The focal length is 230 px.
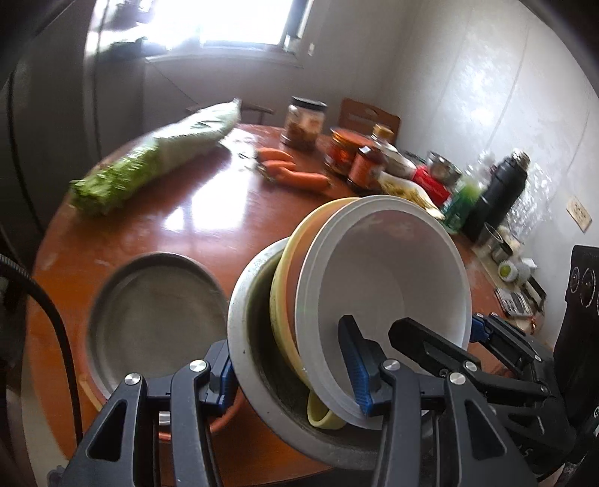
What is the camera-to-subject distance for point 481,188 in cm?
38.0

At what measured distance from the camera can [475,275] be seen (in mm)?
386

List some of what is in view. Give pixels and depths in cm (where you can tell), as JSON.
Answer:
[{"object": "bagged leafy cabbage", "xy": [157, 157], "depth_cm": 29.9}, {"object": "metal plate", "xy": [157, 318], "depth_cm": 16.5}, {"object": "black flask", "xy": [500, 191]}, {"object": "dark-lidded jar", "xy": [304, 122], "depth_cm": 51.8}, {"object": "table", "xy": [180, 225], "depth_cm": 28.3}]

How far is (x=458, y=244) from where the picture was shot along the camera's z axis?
0.454 meters

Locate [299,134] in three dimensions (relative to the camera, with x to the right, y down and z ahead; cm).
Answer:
(0.7, -33.6, 54.3)

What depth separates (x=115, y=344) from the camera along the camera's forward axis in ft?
0.467

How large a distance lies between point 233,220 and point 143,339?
206 mm

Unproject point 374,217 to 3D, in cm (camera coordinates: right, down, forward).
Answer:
(4.0, -2.3, 11.1)

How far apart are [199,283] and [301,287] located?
120mm

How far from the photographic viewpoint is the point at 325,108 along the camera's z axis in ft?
1.683

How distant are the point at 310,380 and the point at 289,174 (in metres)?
0.377

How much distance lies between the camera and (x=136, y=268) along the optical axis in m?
0.166

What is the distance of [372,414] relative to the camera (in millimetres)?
65

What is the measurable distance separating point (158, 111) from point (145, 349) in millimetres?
1397

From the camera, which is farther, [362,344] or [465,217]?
[465,217]

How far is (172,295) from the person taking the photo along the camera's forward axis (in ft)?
0.574

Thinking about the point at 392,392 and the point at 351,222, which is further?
the point at 351,222

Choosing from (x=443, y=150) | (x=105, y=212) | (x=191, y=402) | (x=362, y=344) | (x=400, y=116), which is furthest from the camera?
(x=400, y=116)
